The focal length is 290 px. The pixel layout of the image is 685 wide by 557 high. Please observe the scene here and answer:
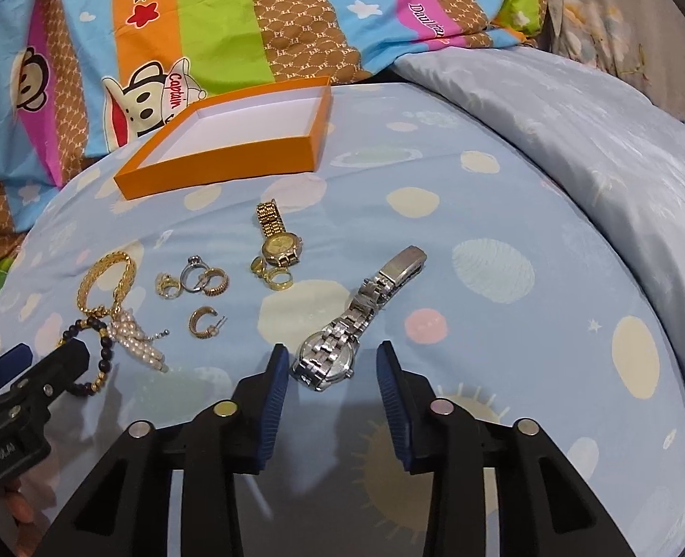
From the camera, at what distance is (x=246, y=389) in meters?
0.085

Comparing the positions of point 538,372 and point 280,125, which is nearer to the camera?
point 538,372

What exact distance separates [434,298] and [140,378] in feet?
0.534

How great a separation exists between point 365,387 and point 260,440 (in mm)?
61

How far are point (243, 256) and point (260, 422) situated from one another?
0.120 metres

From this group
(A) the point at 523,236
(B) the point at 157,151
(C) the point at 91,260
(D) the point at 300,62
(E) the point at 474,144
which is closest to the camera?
(A) the point at 523,236

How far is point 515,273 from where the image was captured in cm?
14.7

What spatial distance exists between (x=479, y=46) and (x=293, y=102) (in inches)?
18.54

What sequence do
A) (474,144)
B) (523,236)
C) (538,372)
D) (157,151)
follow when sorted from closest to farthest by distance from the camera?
(538,372) < (523,236) < (474,144) < (157,151)

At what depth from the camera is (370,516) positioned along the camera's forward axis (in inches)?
3.40

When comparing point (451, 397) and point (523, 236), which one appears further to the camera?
point (523, 236)

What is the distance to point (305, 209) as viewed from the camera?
0.637 feet

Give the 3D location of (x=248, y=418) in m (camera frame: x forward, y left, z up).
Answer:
(0.073, 0.026, -0.039)

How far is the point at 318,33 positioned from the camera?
1.290ft

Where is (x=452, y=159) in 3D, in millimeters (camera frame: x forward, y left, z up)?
(222, -93, 99)

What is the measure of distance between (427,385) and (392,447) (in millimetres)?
36

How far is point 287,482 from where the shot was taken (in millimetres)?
97

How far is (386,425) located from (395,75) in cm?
50.6

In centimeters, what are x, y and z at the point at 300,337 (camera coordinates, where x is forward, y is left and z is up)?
(13.7, 2.0, -2.8)

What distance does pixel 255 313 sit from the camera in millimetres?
147

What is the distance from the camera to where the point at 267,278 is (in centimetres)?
15.7

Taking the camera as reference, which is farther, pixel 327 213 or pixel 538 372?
pixel 327 213

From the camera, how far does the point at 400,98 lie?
33.0 cm
